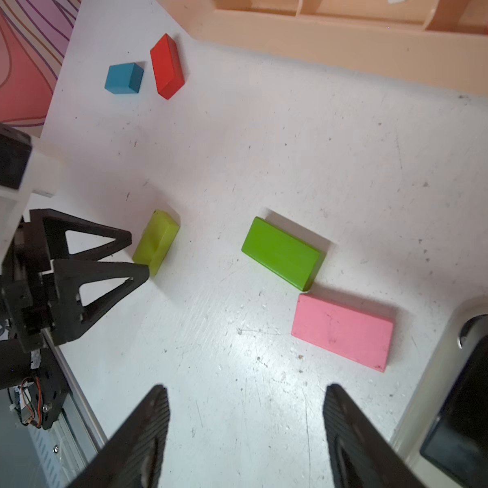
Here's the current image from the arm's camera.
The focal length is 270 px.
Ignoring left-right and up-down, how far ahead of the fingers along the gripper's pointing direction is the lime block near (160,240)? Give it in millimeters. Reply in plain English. Projected onto the approach axis, the distance from the fingertips to the lime block near (160,240) comes to 185mm.
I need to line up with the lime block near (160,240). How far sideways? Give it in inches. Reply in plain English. Lining my fingers up with the lime block near (160,240) takes a sideways move of 4in left.
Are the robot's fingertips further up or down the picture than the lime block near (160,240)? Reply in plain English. In the picture, the robot's fingertips appear further down.
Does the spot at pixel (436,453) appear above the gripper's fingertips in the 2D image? No.
